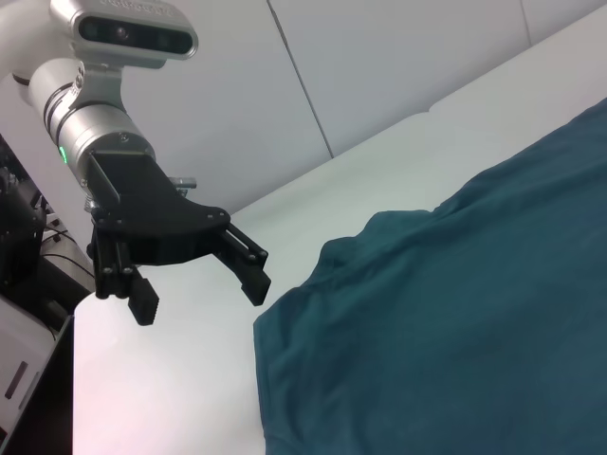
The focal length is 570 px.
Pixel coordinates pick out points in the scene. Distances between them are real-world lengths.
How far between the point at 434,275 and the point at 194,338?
0.256 metres

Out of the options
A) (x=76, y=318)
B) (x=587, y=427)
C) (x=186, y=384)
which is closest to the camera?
(x=587, y=427)

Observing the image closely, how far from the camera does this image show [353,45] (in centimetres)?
86.4

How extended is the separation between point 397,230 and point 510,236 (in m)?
0.121

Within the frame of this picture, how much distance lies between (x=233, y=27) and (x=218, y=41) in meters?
0.029

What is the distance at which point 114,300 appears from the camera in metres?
0.765

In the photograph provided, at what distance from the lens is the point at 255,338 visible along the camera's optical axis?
53.5 centimetres

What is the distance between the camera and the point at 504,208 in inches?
22.24

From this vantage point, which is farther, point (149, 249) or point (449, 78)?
point (449, 78)

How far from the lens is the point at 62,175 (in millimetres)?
780

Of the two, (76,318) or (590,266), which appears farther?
(76,318)

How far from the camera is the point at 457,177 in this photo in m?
0.668

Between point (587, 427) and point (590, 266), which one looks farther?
point (590, 266)

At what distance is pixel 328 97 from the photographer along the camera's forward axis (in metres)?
0.873

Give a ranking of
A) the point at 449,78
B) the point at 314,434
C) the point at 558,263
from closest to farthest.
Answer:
the point at 314,434 < the point at 558,263 < the point at 449,78

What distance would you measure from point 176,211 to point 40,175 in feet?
1.613

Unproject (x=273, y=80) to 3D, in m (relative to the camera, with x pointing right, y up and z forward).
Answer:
(-0.052, 0.219, 0.841)

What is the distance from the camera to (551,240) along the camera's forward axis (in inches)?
19.63

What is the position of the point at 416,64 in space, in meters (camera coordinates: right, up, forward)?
(0.169, 0.259, 0.904)

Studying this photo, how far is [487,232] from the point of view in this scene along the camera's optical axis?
54.1 centimetres

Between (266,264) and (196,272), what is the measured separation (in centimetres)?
11.3

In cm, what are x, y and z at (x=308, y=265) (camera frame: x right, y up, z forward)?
(0.0, -4.0, 63.7)

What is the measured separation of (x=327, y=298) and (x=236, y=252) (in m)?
0.188
